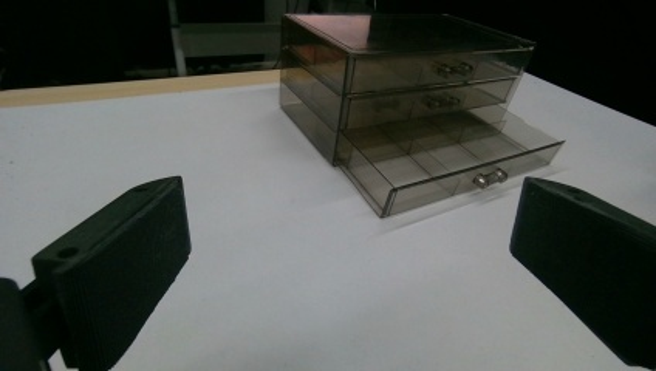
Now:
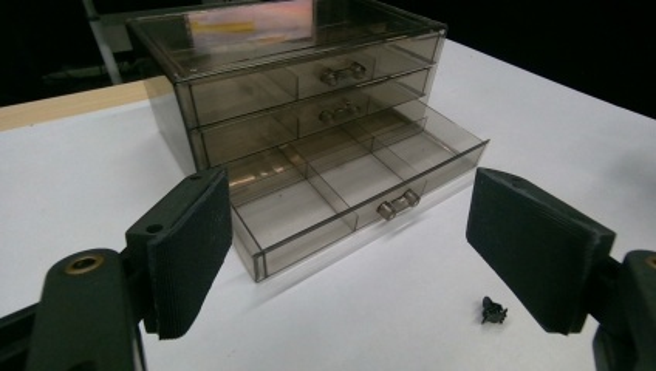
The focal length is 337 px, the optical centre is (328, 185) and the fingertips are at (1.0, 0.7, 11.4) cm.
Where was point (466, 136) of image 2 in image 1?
[542, 138]
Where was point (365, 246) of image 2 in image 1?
[463, 207]
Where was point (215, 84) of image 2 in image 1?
[370, 61]
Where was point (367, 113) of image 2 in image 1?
[461, 108]
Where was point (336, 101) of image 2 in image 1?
[440, 93]
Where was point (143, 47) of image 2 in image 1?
[307, 33]
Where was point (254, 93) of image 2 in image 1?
[391, 74]
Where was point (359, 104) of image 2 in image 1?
[459, 98]
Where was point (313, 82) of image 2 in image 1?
[431, 73]
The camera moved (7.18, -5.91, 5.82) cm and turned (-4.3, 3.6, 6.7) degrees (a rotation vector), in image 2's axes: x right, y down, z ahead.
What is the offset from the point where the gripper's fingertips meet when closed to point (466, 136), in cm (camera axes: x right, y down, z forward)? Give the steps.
In image 1: (542, 138)
Lens distortion: small
Without the rotation = (542, 138) rotated by (4.3, -3.6, -6.7) degrees = (508, 91)
Shift in y = 91 - 136 = -45 px
Pixels from centre = 91 - 185 = -94 px
Depth = (focal length * move down - pixels from centre * move ahead) / shift = (337 * (-5.91) - (-94) * 5.82) / (-45) = (-1991.67 - (-547.08)) / (-45) = -1444.59 / (-45) = 32.1 cm
Right of the camera = (x - centre x) * depth / focal length = (466 - 328) * 32.1 / 337 = 13.1 cm
Down from the camera = (y - centre y) * depth / focal length = (136 - 185) * 32.1 / 337 = -4.7 cm
Offset = (right, down, depth) - fingertips = (13.1, -4.7, 32.1) - (1.0, 0.7, 11.4) = (12.1, -5.4, 20.7) cm
Between the fingers? no
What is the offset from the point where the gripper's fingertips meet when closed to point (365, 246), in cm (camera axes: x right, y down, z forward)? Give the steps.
In image 1: (463, 207)
Lens distortion: small
Without the rotation = (463, 207) rotated by (4.3, -3.6, -6.7) degrees = (439, 167)
Shift in y = 167 - 246 = -79 px
Pixels from centre = 167 - 185 = -18 px
Depth = (focal length * move down - pixels from centre * move ahead) / shift = (337 * (-5.91) - (-18) * 5.82) / (-79) = (-1991.67 - (-104.76)) / (-79) = -1886.91 / (-79) = 23.9 cm
Right of the camera = (x - centre x) * depth / focal length = (365 - 328) * 23.9 / 337 = 2.6 cm
Down from the camera = (y - centre y) * depth / focal length = (246 - 185) * 23.9 / 337 = 4.3 cm
Offset = (right, down, depth) - fingertips = (2.6, 4.3, 23.9) - (1.0, 0.7, 11.4) = (1.6, 3.6, 12.5) cm
Between the fingers? no
